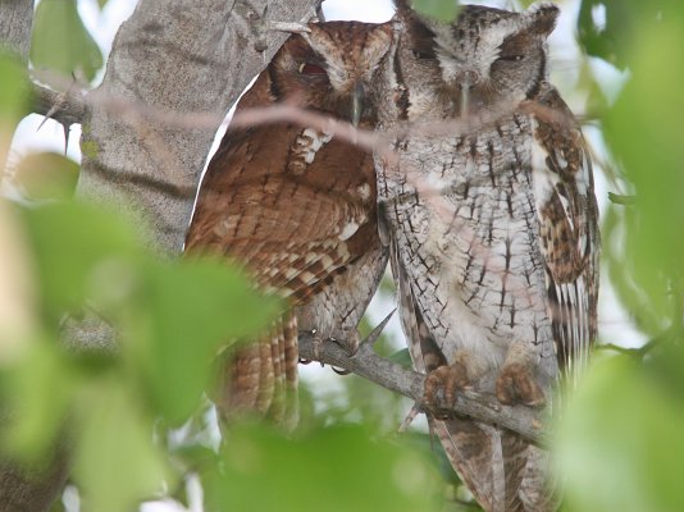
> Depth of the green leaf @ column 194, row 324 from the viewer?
416 mm
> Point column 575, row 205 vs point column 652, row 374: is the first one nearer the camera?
no
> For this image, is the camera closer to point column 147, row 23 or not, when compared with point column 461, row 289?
yes
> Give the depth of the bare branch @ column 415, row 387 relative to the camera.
787 mm
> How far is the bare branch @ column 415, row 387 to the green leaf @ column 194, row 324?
380 mm
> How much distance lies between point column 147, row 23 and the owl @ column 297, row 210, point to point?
213 mm
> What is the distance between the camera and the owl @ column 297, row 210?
838 mm
